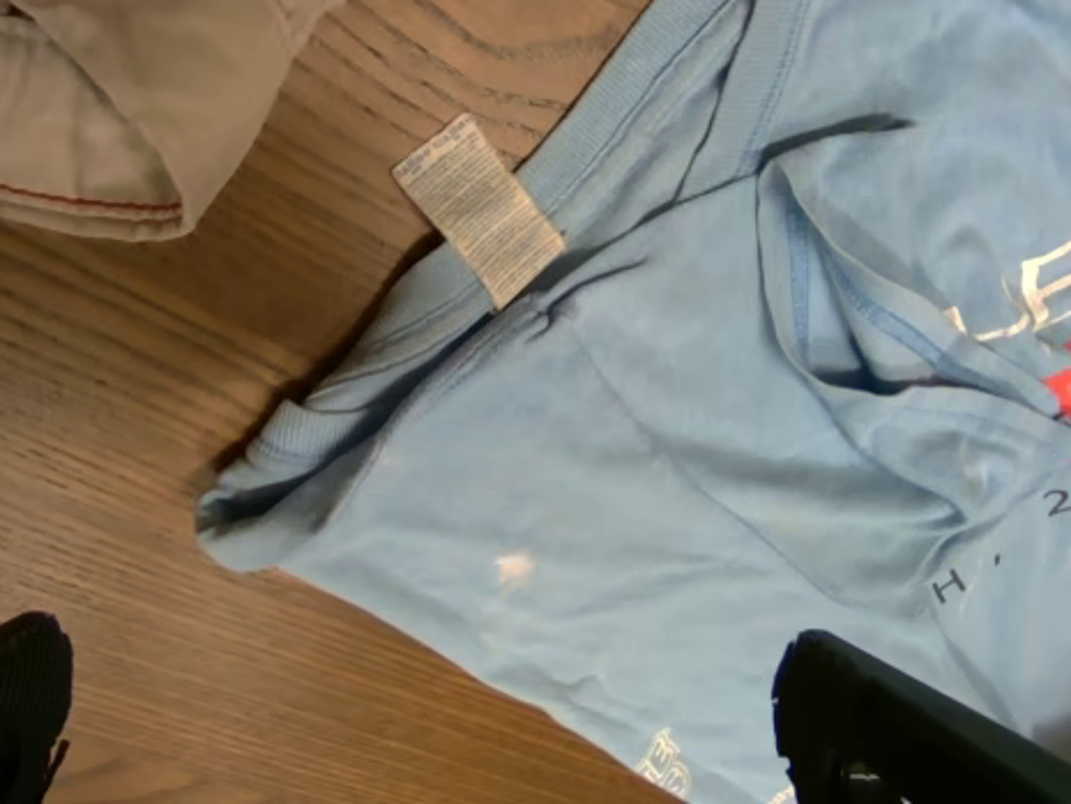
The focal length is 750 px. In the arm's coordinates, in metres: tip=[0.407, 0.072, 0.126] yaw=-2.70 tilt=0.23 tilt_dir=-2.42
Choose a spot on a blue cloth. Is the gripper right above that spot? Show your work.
Blue cloth: at (791, 425)
Going straight down, the gripper lands at: (325, 335)
Offset right in the image ≈ 0.155 m
Offset up in the image ≈ -0.038 m
Image right, in the arm's axes = (cos(yaw), sin(yaw)) = (cos(-2.70), sin(-2.70)) = (-0.904, -0.427)
Image up, in the arm's axes = (-sin(yaw), cos(yaw)) = (0.427, -0.904)
Move = offset right × image right + offset up × image up = 0.155 × (-0.904, -0.427) + (-0.038) × (0.427, -0.904) = (-0.156, -0.032) m
Goal = tip + move = (0.407, 0.072) + (-0.156, -0.032) = (0.251, 0.040) m
Length of the move = √((-0.156)² + (-0.032)²) = 0.159 m
Lined up (within 0.02 m)? 0.159 ≥ 0.02, so no
